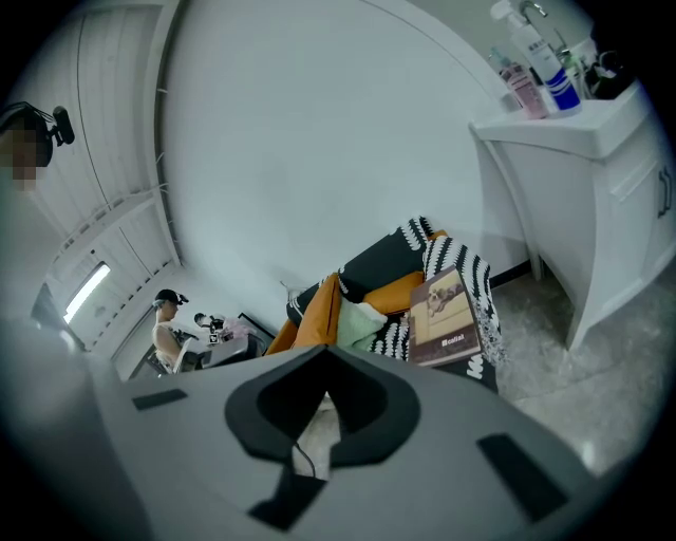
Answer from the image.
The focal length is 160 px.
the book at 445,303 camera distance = 31.5 centimeters
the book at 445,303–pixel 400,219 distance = 48.4 centimeters
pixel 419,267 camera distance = 66.9 centimeters
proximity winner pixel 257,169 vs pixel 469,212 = Pixel 469,212
